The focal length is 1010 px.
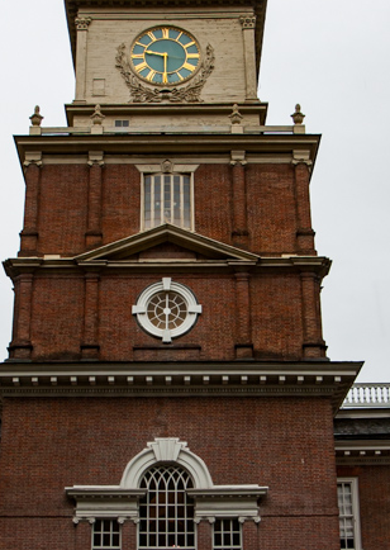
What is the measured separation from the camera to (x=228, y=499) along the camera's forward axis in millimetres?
23114

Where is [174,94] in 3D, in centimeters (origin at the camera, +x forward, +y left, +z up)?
(3026, 63, 540)

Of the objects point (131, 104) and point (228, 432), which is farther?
point (131, 104)

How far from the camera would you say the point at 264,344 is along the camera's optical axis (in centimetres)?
2477

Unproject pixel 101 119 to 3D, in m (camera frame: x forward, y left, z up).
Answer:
(28.14, 2.60, 4.32)

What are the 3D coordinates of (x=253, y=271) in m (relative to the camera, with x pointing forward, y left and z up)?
(25.43, -1.48, 0.08)

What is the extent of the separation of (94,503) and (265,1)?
661 inches

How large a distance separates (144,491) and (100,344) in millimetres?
3753

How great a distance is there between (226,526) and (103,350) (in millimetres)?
5107

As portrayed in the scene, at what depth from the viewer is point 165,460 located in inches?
920

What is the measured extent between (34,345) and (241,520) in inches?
255

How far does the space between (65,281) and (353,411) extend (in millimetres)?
11373

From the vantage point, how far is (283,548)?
75.1 feet

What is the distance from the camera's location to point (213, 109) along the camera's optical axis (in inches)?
1172

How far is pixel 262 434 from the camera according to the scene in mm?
23733

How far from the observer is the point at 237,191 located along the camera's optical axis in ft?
86.5

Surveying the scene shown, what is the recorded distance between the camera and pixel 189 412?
23866 millimetres

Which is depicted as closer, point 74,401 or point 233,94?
point 74,401

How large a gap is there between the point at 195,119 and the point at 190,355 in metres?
8.44

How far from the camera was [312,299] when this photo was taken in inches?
990

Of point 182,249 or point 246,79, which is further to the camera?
point 246,79
